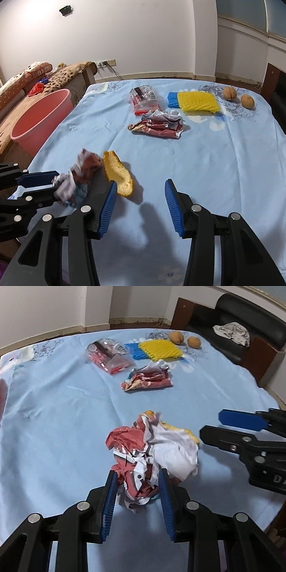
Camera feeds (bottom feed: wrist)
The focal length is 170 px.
Between the crumpled red-and-white wrapper at <151, 453> and the bench at <61, 426>, which is at greater depth? Use a full sentence.
Of the crumpled red-and-white wrapper at <151, 453> and the bench at <61, 426>, the more remote from the camera is the bench.

Which is closer to the camera if you compare the surface at <188, 292> and the surface at <39, 400>? Use a full sentence.
Between the surface at <188, 292> and the surface at <39, 400>, the lens is nearest to the surface at <39, 400>.

Distance of the bench at <61, 426> relative to the crumpled red-and-white wrapper at <151, 453> (centimetres)? Reply in plain English.
Straight-line distance, the crumpled red-and-white wrapper at <151, 453> to the bench at <61, 426>: 11.0 cm.

The surface at <242, 413> — depth (centimetres)? Use a full sentence.
Along the camera's viewing axis, the surface at <242, 413> is 16.1 cm out.

